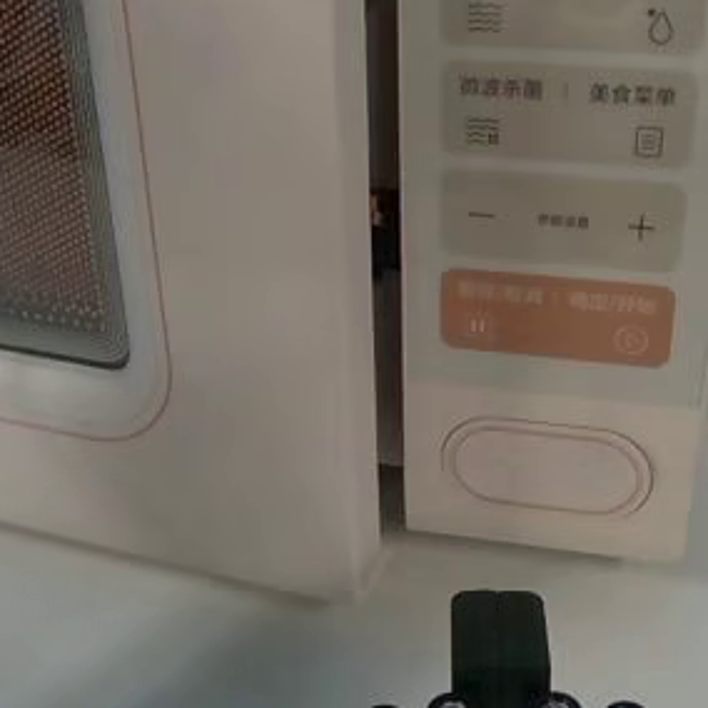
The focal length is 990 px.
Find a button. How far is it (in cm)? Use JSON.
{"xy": [524, 464], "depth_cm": 26.9}
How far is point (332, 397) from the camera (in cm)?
23.1
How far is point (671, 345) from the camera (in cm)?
24.5
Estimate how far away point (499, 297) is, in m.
0.249
